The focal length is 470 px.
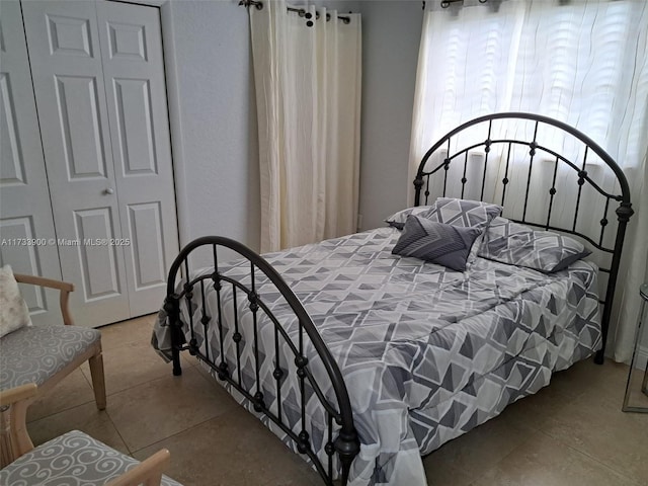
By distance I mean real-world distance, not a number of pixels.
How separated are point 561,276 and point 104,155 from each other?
107 inches

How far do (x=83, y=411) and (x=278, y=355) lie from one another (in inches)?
45.3

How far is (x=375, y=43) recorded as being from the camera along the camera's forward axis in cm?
380

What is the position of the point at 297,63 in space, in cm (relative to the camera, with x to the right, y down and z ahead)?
(-20, -136, 359)

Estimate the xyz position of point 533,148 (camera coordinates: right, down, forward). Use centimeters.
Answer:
(124, -56, 280)

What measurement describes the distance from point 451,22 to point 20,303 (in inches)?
118

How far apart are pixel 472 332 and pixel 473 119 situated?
172cm

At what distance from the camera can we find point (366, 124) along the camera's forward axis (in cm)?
401

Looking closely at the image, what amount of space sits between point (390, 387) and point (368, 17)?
127 inches

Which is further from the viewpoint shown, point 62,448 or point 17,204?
point 17,204

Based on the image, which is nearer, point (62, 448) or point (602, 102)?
point (62, 448)

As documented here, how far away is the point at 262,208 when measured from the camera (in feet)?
11.9

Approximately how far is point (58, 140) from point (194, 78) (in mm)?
957

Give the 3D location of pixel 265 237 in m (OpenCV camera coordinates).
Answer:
(-0.45, -0.04, 3.66)

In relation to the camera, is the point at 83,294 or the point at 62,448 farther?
the point at 83,294

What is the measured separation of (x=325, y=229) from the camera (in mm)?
4113

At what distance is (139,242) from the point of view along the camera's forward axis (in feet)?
10.4

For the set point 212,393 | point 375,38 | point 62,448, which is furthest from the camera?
point 375,38

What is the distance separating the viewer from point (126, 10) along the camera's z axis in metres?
2.84

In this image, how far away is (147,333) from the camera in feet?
10.1

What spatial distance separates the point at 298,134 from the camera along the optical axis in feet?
12.2

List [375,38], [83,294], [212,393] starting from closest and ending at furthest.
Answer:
[212,393] → [83,294] → [375,38]

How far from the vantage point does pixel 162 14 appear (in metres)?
2.97
